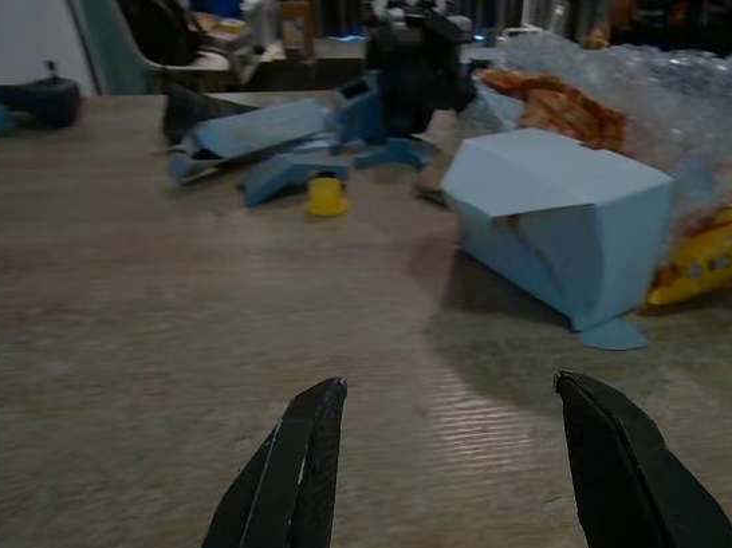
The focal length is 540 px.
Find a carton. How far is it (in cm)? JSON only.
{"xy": [559, 221], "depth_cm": 21.9}
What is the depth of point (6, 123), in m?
0.493
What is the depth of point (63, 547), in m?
0.152
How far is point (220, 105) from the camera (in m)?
0.518
